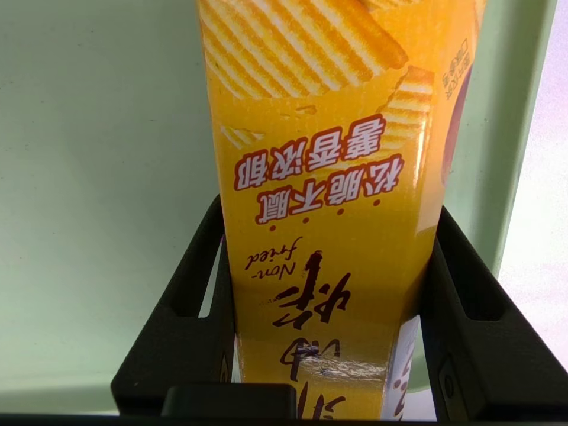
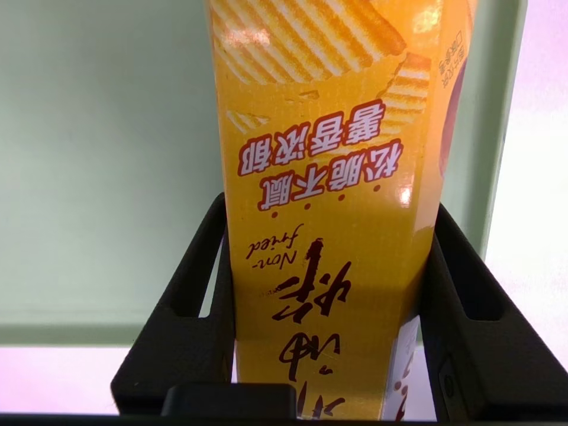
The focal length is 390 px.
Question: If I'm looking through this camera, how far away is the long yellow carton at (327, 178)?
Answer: roughly 8.5 cm

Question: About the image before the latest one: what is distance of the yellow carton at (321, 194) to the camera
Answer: roughly 8.3 cm

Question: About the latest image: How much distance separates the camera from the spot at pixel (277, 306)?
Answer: roughly 9.8 cm

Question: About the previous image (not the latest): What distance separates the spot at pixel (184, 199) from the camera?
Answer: roughly 14.9 cm

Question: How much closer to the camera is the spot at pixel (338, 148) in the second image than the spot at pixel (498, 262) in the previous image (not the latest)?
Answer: 7.8 cm

